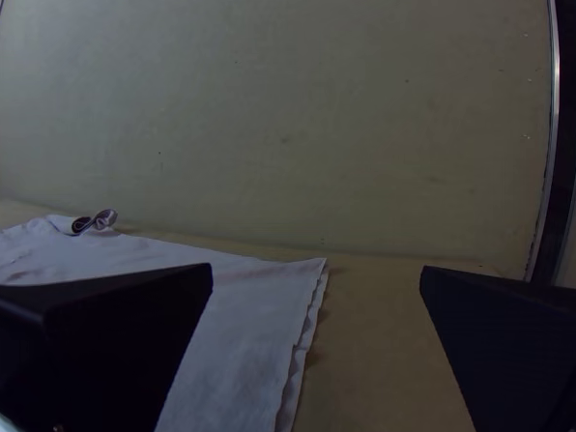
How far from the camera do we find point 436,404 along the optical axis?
0.226 m

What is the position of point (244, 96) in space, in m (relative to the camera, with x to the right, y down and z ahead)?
(-0.079, -0.207, 0.549)

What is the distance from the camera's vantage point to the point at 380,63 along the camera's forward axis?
49.4cm

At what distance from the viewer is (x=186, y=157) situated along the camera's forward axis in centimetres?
59.4

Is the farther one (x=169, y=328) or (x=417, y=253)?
(x=417, y=253)

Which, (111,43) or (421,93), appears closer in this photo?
(421,93)

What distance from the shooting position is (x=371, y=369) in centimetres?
27.9

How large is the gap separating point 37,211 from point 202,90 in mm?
501

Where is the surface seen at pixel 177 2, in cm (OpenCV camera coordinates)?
(-22.8, -41.1, 52.8)

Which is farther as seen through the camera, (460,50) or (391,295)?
(460,50)

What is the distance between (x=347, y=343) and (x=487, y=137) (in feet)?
1.387

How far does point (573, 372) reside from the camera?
0.037 metres

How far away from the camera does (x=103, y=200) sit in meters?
0.653

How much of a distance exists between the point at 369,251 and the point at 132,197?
47.9 centimetres

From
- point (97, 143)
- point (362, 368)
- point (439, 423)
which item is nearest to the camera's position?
point (439, 423)

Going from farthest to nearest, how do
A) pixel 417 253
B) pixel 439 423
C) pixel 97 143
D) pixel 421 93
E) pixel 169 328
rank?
pixel 97 143 > pixel 417 253 > pixel 421 93 > pixel 439 423 > pixel 169 328

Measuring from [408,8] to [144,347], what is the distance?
1.959 ft

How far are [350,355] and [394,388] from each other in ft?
0.197

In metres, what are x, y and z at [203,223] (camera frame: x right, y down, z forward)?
(-0.160, 0.016, 0.617)

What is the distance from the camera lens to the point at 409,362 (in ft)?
0.933

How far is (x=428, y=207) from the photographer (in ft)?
1.758

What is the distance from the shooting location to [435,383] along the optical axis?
0.831ft

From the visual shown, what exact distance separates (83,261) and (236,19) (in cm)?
48.0
